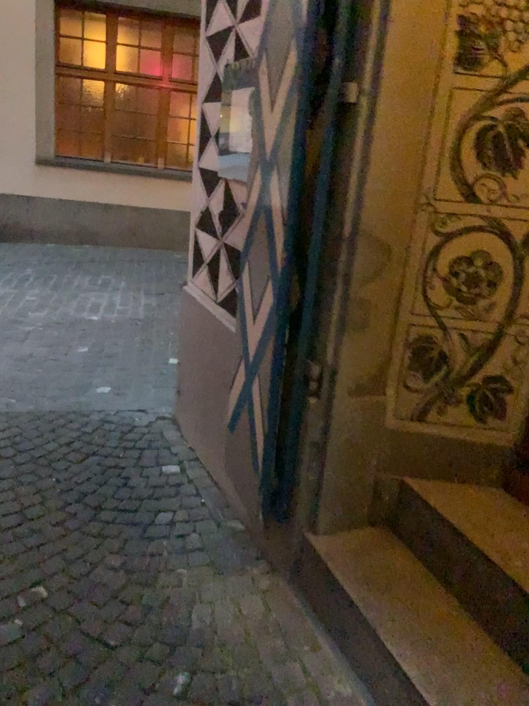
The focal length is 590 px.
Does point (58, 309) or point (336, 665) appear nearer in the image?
point (336, 665)

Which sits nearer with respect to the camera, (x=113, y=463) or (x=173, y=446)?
(x=113, y=463)

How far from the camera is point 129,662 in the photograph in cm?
157

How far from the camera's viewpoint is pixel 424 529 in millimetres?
1722

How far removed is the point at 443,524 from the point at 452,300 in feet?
2.06

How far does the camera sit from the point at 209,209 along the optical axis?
2588mm

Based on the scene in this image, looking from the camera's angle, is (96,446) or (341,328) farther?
(96,446)

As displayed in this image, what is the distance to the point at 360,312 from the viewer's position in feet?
5.40

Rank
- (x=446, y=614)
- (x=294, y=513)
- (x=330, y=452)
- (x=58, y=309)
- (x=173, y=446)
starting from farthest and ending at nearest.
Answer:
1. (x=58, y=309)
2. (x=173, y=446)
3. (x=294, y=513)
4. (x=330, y=452)
5. (x=446, y=614)

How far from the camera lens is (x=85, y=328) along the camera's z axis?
4.50 metres

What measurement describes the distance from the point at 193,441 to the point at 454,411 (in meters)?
1.38

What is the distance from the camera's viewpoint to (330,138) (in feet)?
4.97

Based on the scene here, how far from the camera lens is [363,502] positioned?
185 cm

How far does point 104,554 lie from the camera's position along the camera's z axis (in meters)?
2.00

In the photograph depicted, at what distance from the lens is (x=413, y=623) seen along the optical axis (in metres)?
1.49

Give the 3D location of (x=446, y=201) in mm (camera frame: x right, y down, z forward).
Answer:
(496, -390, 1590)

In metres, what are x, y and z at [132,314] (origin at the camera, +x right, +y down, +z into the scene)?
(-1.10, -0.26, 4.90)

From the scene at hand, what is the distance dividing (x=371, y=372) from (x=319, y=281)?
1.03 feet

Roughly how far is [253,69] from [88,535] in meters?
1.72

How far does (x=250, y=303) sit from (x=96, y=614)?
1032 mm

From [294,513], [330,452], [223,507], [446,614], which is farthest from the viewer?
[223,507]

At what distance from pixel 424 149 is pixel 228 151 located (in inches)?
38.5

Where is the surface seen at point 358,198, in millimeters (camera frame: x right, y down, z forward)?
(246, -381, 1525)
